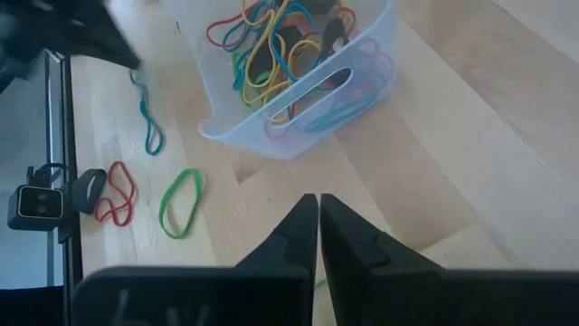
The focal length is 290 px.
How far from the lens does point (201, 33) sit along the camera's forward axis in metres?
0.351

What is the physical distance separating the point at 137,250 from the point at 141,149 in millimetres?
115

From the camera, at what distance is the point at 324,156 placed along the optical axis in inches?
9.00

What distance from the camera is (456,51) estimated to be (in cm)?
20.4

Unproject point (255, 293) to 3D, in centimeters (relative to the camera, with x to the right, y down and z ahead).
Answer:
(-0.4, 1.5, 3.4)

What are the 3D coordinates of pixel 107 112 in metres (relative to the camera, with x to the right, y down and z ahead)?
(-0.250, -0.070, 0.402)

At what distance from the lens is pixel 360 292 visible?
65 mm

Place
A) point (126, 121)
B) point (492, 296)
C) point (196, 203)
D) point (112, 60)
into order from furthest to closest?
1. point (126, 121)
2. point (112, 60)
3. point (196, 203)
4. point (492, 296)

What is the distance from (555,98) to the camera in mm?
170

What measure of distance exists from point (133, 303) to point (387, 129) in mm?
202

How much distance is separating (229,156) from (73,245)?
0.240 meters

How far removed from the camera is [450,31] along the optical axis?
0.210 m

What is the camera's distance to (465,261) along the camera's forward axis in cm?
16.8

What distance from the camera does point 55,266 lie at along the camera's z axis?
1.160 feet

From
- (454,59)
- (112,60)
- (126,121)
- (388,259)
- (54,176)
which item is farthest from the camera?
(54,176)

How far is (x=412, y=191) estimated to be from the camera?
192mm

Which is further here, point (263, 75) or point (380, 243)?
point (263, 75)

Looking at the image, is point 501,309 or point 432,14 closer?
point 501,309

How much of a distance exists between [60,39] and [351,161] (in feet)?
1.040

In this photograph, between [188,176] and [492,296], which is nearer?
[492,296]

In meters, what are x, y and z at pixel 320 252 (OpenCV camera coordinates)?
(0.023, 0.063, 0.209)

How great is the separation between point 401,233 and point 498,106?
100mm

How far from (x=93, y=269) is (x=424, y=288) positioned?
381 millimetres
